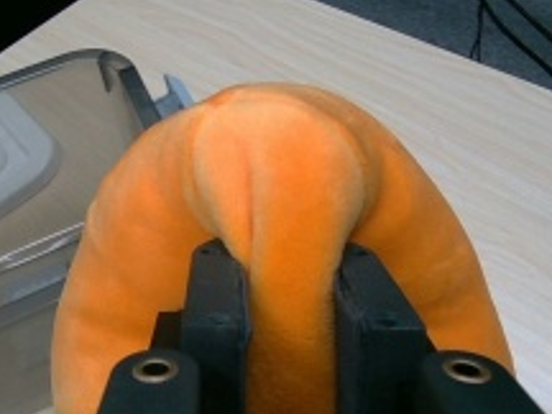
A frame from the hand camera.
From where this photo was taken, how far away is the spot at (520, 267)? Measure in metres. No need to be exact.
About 0.37 m from the camera.
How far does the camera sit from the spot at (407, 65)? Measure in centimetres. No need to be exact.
Depth: 50 cm.
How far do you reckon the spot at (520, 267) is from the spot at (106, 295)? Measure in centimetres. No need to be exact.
About 32 cm, straight-line.
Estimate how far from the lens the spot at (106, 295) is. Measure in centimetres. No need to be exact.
Estimated at 12 cm.
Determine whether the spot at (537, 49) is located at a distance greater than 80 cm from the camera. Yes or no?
yes
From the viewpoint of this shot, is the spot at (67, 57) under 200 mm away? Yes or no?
no
